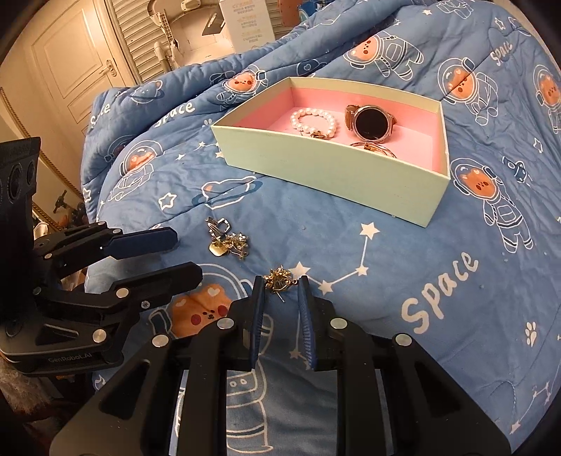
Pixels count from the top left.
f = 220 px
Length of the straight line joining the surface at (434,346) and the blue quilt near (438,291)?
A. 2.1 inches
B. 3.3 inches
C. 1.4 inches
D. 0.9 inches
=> C.
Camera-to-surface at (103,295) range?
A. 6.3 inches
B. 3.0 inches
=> B.
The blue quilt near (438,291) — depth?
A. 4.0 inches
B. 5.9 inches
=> A.
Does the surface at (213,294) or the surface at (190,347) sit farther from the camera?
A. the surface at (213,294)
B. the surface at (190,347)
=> A.
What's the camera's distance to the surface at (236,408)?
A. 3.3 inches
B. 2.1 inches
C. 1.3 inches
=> A.
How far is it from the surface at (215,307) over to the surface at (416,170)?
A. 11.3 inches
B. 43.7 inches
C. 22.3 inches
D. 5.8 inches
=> D.
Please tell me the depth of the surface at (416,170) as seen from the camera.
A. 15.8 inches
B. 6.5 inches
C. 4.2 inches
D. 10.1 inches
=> C.
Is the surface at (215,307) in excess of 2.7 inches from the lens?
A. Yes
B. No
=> A.
